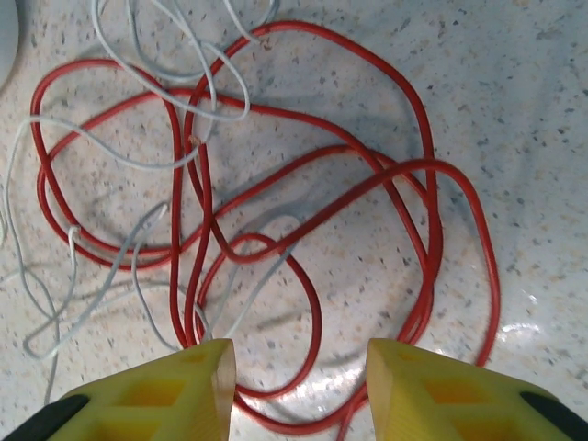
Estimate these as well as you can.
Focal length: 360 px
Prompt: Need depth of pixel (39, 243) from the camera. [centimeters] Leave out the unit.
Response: 17.7

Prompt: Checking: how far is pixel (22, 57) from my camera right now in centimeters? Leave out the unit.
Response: 16.5

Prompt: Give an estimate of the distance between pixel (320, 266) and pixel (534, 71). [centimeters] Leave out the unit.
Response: 10.1

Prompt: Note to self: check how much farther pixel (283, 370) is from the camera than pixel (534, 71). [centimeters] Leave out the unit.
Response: 3.5

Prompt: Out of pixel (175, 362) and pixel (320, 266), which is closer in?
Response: pixel (175, 362)

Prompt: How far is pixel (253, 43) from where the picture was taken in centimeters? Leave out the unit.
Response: 14.0

